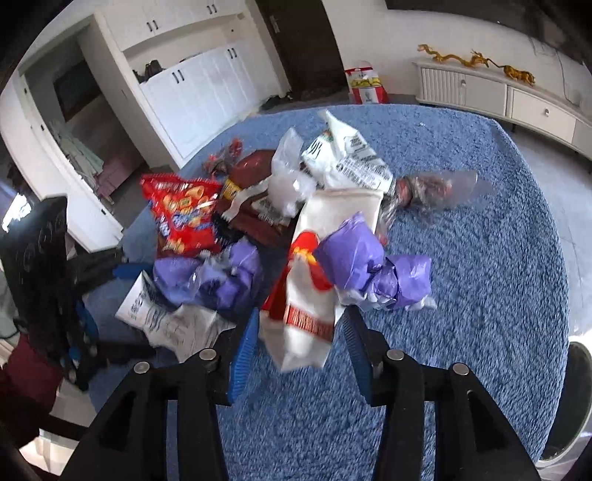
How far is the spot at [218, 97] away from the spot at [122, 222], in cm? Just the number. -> 133.5
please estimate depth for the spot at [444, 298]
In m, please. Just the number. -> 0.112
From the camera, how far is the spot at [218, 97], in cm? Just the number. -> 146.0
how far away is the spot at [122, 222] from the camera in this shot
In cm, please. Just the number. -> 152.6
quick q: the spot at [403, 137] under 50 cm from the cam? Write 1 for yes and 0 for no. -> 1
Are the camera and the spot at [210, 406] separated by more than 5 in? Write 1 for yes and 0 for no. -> 0
